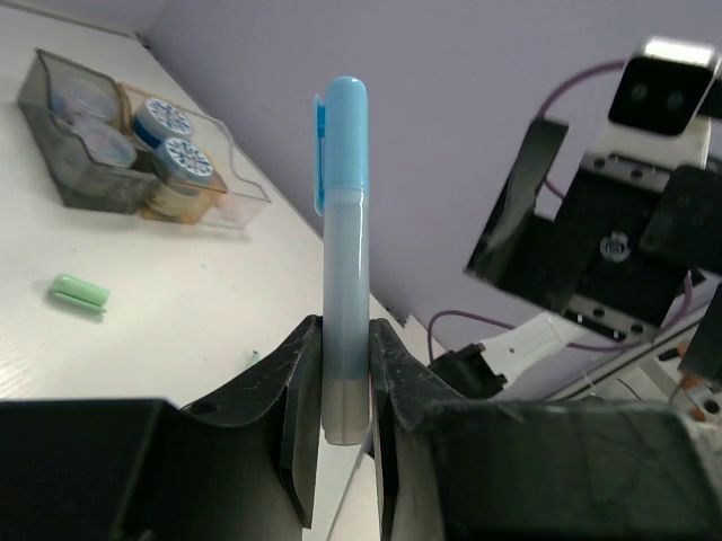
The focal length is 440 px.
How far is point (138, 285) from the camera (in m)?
0.424
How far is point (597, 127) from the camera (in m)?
0.688
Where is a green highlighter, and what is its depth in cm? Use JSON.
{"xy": [71, 290], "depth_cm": 35.0}
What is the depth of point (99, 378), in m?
0.339
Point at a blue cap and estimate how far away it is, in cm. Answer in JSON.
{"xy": [342, 118], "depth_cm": 14.2}
